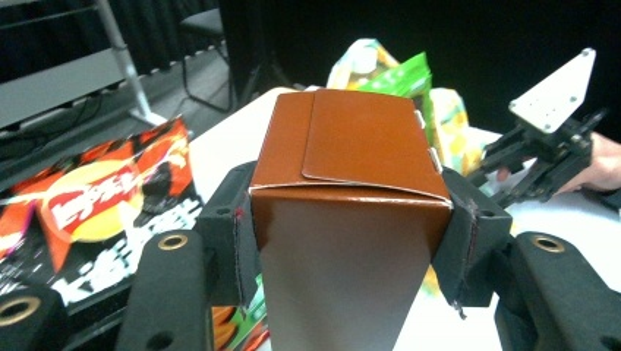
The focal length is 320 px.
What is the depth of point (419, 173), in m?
0.084
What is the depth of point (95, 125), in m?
1.674
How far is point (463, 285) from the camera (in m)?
0.078
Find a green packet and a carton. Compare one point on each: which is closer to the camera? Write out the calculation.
Green packet: pixel (404, 82), depth ≈ 34.3 cm
Carton: pixel (352, 204), depth ≈ 7.9 cm
Depths: 7.9 < 34.3
Closer: carton
